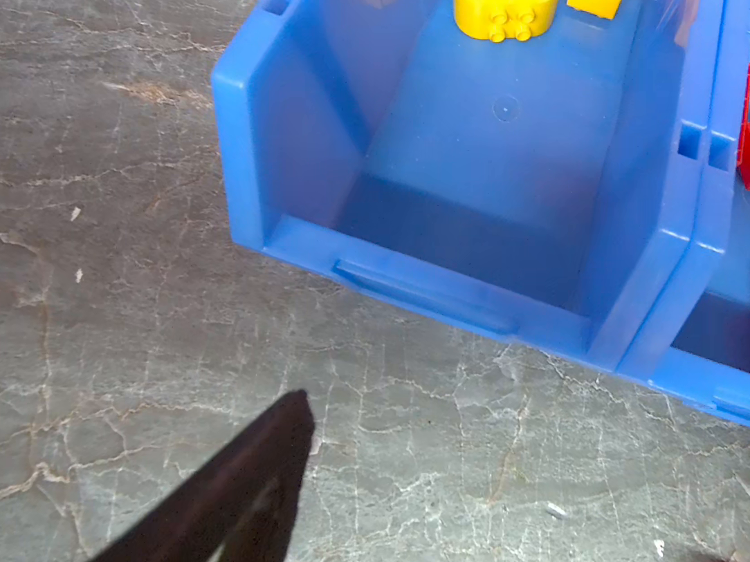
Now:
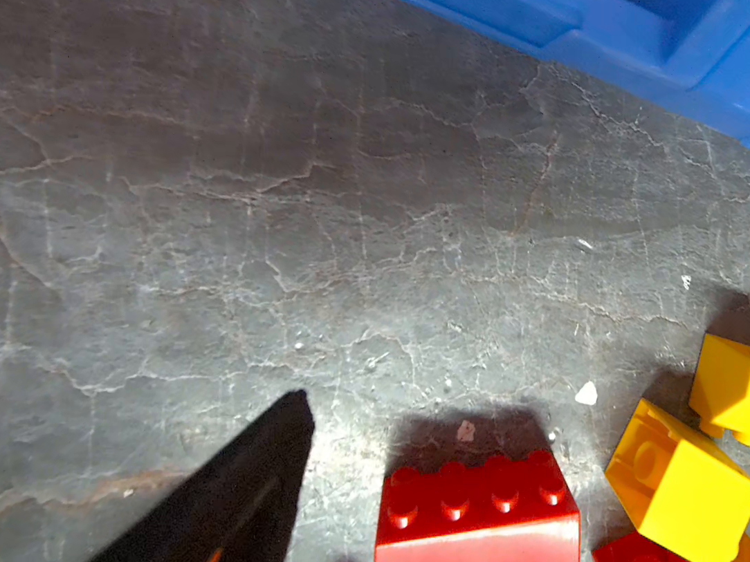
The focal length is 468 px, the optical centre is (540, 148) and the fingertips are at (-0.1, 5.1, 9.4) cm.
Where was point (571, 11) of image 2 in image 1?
[511, 320]
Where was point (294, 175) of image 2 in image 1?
[306, 453]
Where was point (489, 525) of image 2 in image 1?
out of view
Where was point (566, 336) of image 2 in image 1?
out of view
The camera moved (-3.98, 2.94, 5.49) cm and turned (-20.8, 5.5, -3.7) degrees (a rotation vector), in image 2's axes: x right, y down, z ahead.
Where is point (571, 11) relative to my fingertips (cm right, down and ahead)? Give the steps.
Same point in image 1: (511, 320)
Lens distortion: small, but non-square pixels can throw off triangulation
Depth by eye: about 13.3 cm
Right of the camera: about 0.9 cm
Down from the camera: about -3.6 cm
Offset = (right, down, depth) - fingertips = (0.9, -3.6, 13.3) - (-0.1, 5.1, 9.4) = (1.0, -8.7, 3.9) cm
Is that point where the fingertips would close? no
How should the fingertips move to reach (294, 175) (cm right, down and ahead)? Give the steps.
Same point in image 1: (306, 453)
Lens distortion: small, but non-square pixels can throw off triangulation
Depth by eye: about 16.4 cm
Right of the camera = (x - centre x) * depth / focal length = (294 - 540) * 16.4 / 468 = -8.6 cm
Down from the camera = (y - centre y) * depth / focal length = (175 - 148) * 16.4 / 468 = 0.9 cm
Offset = (right, down, depth) - fingertips = (-8.6, 0.9, 16.4) - (-0.1, 5.1, 9.4) = (-8.5, -4.2, 7.0) cm
Is that point where the fingertips would close? no
